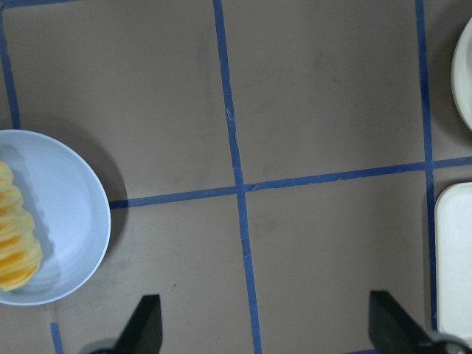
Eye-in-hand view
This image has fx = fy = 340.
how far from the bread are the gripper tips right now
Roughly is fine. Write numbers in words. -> thirty-three centimetres
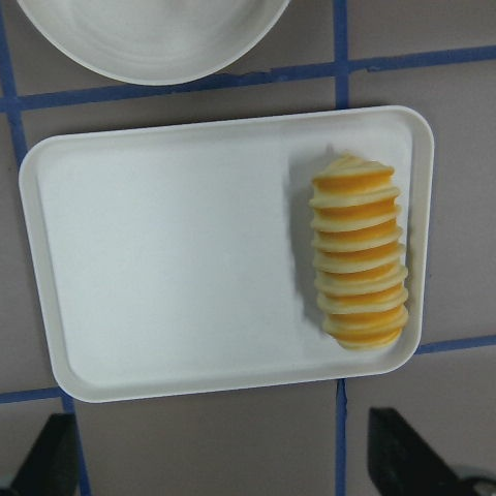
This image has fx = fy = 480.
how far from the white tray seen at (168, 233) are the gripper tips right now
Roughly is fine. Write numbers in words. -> twenty-three centimetres
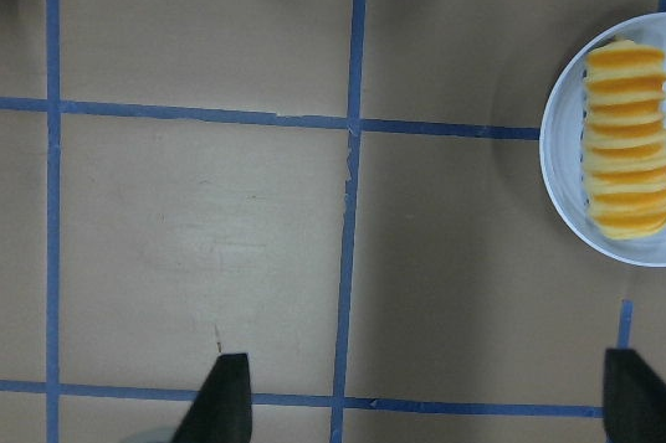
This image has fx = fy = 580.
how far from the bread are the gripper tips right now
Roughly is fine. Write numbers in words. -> thirty-three centimetres
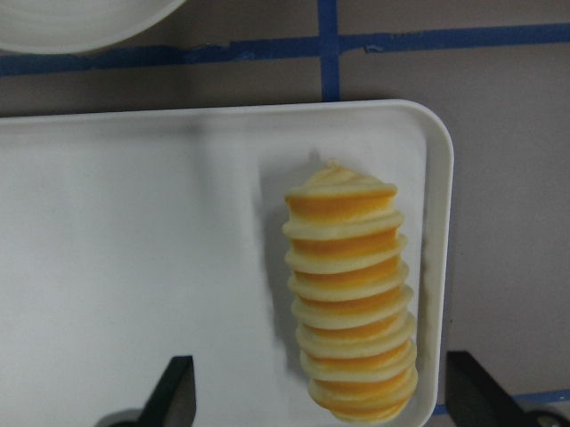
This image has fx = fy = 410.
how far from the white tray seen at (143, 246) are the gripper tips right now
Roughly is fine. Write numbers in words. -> thirteen centimetres
